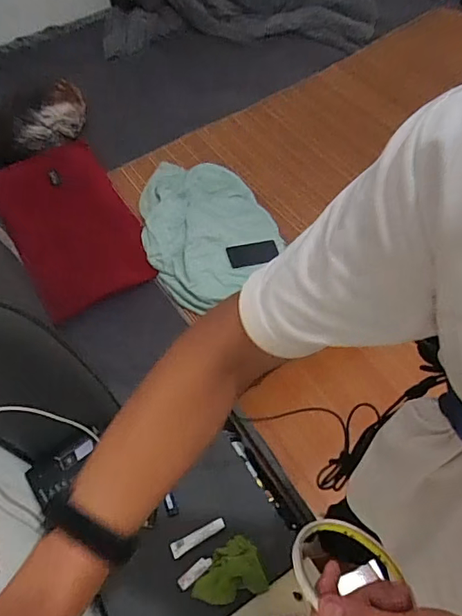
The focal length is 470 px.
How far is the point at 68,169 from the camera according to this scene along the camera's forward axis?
1.69m

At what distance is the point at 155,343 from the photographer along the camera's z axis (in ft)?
4.51

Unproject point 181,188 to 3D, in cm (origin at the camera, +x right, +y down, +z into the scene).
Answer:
(-17.5, -42.2, 166.3)

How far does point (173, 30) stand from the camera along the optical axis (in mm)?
2273

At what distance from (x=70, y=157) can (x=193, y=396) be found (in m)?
1.58

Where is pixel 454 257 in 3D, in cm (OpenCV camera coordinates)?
(11.5, -2.6, 24.3)

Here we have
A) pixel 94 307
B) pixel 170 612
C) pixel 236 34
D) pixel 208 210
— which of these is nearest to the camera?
pixel 170 612

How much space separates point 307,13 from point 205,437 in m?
2.40

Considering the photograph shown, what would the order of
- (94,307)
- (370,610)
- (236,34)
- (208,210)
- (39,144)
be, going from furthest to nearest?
1. (236,34)
2. (39,144)
3. (208,210)
4. (94,307)
5. (370,610)

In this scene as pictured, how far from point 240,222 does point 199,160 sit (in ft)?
1.50

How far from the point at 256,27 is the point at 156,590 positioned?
7.568 feet

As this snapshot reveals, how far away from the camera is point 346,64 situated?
2024 mm

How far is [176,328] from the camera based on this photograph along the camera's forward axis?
4.612 feet

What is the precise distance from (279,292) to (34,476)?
38.13 inches

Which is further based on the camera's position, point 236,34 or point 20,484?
point 236,34

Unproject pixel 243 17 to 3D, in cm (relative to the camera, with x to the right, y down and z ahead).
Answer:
(5.7, -136.8, 220.9)

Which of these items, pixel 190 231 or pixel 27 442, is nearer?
pixel 27 442

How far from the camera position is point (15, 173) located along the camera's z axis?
5.226ft

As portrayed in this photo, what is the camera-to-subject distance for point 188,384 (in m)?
0.36

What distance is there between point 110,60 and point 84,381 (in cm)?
201.2

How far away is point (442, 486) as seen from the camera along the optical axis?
44.3 cm

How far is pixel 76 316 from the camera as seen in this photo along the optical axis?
130.1cm
